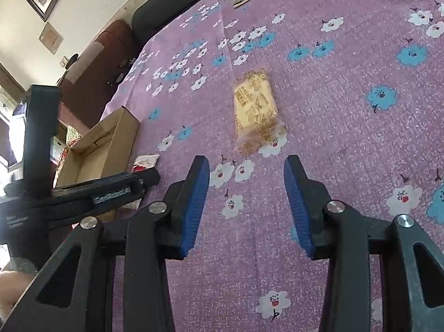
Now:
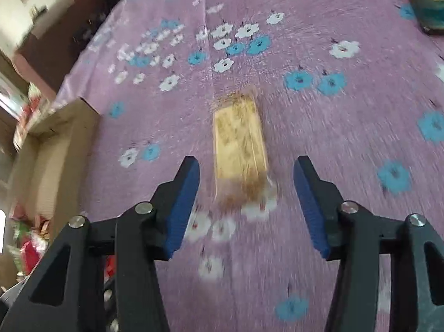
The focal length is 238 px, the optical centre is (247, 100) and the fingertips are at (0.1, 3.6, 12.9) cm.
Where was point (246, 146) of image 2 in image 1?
[259, 102]
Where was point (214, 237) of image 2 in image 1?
[236, 178]
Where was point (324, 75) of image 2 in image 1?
[317, 45]
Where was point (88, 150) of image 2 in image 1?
[130, 150]
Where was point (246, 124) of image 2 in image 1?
[258, 89]
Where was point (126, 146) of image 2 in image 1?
[163, 136]
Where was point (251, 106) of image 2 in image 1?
[261, 77]
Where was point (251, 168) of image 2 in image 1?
[263, 115]
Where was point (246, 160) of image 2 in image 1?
[259, 111]
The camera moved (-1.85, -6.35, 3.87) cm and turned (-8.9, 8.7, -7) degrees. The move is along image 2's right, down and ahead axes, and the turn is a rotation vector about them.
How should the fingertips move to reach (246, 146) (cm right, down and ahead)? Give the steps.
In image 1: (259, 102)
Lens distortion: small
Without the rotation = (259, 102) rotated by (8.9, -8.7, 7) degrees = (225, 64)
Parallax in y = 64 − 146 = -82 px
Pixels from centre = 64 − 100 = -36 px
Depth = (focal length × move down − pixels from centre × move ahead) ÷ parallax = (238 × (-6.35) − (-36) × 3.87) ÷ (-82) = (-1511.3 − (-139.32)) ÷ (-82) = -1371.98 ÷ (-82) = 16.7 cm
Right of the camera = (x − centre x) × depth ÷ focal length = (246 − 247) × 16.7 ÷ 238 = -0.1 cm
Down from the camera = (y − centre y) × depth ÷ focal length = (146 − 100) × 16.7 ÷ 238 = 3.2 cm
Offset = (right, down, depth) − fingertips = (-0.1, 3.2, 16.7) − (0.1, 3.6, 12.9) = (-0.2, -0.4, 3.8) cm
Between the fingers? no
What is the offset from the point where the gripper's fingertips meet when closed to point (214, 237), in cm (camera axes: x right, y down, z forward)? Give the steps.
In image 1: (236, 178)
Lens distortion: too large to triangulate
Depth by eye ≈ 14.1 cm
Right of the camera ≈ -2.2 cm
Down from the camera ≈ 9.4 cm
Offset = (right, down, depth) − fingertips = (-2.2, 9.4, 14.1) − (0.1, 3.6, 12.9) = (-2.3, 5.8, 1.2) cm
Between the fingers? no
